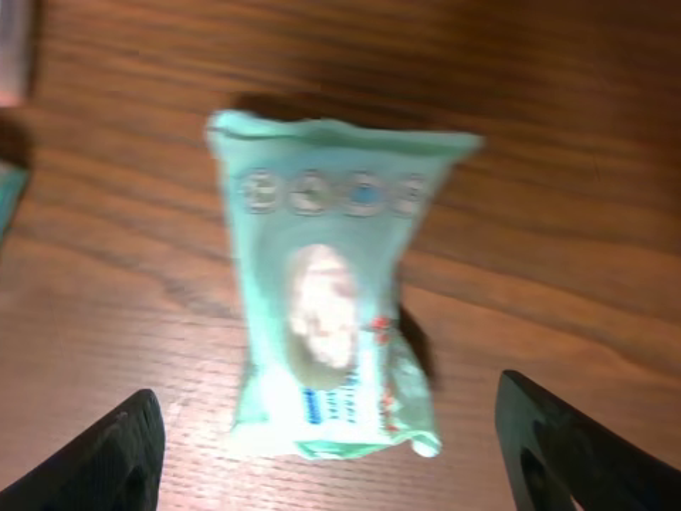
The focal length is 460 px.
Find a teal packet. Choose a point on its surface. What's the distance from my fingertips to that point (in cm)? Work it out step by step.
Where the fingertips would meet: pixel (315, 422), depth ≈ 9.5 cm
Teal packet: pixel (331, 183), depth ≈ 14.7 cm
Ahead = object depth − fingertip depth = 14.7 − 9.5 = 5.2 cm
Right of the fingertips ≈ 0.5 cm
Down from the fingertips ≈ -5.7 cm
Distance = √(ahead² + right² + down²) = √(5.2² + 0.5² + (-5.7)²) = 7.7 cm
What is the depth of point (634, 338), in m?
0.18
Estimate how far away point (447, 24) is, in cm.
16.3
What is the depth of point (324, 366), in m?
0.15
